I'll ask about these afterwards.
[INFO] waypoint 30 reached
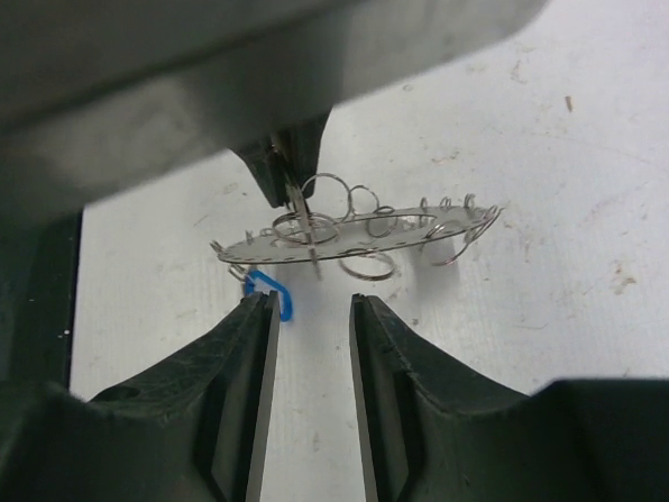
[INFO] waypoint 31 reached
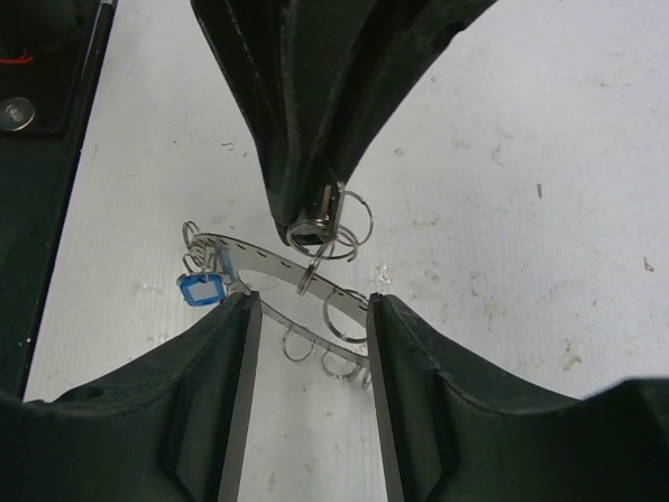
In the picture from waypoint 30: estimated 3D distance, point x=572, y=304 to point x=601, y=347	0.029 meters
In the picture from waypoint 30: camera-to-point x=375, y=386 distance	0.103 meters
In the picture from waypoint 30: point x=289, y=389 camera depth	0.296 meters
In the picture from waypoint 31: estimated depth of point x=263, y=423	0.299 meters
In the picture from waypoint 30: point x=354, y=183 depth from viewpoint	0.331 meters
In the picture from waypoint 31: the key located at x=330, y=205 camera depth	0.143 meters
